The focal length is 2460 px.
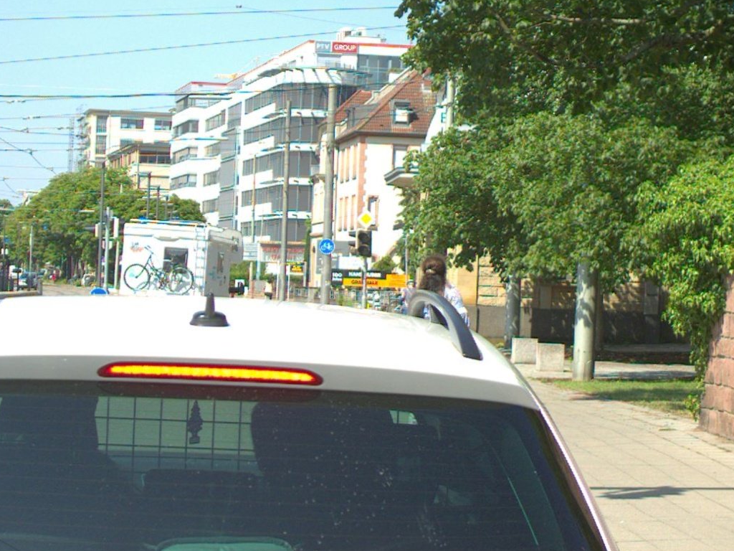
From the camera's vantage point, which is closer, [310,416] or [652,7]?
[310,416]

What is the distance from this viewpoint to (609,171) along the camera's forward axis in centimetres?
4075

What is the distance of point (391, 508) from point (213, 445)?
317mm

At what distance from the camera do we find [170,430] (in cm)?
384

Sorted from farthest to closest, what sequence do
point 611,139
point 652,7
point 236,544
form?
point 611,139 → point 652,7 → point 236,544

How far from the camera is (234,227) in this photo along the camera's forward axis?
211 feet

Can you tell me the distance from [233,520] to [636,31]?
25.7 meters

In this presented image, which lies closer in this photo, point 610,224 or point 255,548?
point 255,548

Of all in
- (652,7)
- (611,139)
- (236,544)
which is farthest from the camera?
(611,139)

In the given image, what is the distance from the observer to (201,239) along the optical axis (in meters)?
62.8

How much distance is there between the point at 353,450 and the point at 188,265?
195 feet

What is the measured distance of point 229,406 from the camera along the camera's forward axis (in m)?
3.98

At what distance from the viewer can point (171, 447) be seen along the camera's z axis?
4010 mm

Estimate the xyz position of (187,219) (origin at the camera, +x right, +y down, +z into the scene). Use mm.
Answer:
(-4690, -1440, 63975)

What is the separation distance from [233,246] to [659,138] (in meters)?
27.2

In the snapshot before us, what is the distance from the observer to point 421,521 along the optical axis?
3791mm

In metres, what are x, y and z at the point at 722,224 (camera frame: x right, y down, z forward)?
(3.16, -0.45, 22.01)

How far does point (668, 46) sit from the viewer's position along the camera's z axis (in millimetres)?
28863

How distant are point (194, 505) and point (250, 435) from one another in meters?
0.25

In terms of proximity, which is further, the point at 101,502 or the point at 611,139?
the point at 611,139

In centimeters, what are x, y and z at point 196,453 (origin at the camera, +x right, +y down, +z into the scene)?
(-27, 28, 385)

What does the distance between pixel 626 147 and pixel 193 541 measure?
1403 inches

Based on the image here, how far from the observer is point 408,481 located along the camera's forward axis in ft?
12.5
